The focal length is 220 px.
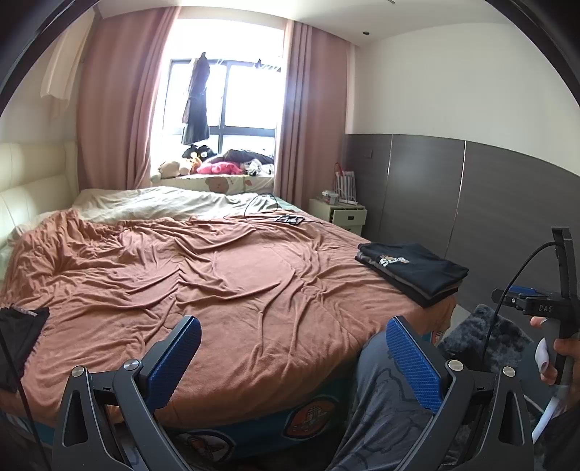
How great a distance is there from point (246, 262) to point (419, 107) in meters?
1.779

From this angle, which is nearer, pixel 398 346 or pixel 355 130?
pixel 398 346

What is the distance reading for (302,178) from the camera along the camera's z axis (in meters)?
2.029

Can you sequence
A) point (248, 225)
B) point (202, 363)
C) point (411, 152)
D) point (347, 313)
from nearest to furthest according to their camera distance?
point (202, 363)
point (347, 313)
point (248, 225)
point (411, 152)

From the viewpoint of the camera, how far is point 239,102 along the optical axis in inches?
91.38

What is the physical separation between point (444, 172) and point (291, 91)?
4.731 feet

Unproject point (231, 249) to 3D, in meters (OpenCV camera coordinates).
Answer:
(-0.241, -0.005, 0.877)

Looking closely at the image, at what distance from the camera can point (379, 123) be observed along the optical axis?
1724 millimetres

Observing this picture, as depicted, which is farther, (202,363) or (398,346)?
(202,363)

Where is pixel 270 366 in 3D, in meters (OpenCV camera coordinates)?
(-0.040, 0.211, 0.369)

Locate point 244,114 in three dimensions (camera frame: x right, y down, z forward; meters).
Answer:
(-0.600, -1.739, 2.427)

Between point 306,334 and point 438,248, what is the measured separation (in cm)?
145.8

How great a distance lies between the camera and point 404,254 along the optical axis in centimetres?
77.9

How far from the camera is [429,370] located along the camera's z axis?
73mm

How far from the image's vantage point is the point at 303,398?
391 mm

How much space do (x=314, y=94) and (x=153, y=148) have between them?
1.511m

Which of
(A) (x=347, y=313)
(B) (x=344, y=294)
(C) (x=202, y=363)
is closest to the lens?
(C) (x=202, y=363)

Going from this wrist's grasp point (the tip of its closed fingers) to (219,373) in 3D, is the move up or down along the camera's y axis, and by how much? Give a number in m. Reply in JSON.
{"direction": "down", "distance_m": 0.181}

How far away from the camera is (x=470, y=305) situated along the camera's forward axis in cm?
120.2

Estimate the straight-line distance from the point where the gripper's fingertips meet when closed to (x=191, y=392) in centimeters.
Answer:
30.0

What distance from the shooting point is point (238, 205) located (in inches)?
59.12

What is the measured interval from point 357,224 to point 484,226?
1.152m

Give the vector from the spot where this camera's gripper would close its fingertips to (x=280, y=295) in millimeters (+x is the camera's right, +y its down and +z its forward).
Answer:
(-31, 84, 469)

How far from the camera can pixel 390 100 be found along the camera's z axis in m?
1.539

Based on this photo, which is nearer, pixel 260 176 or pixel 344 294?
pixel 344 294

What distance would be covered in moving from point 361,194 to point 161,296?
6.487 ft

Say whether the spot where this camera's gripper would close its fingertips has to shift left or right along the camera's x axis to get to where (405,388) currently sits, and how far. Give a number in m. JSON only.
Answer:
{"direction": "right", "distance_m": 0.185}
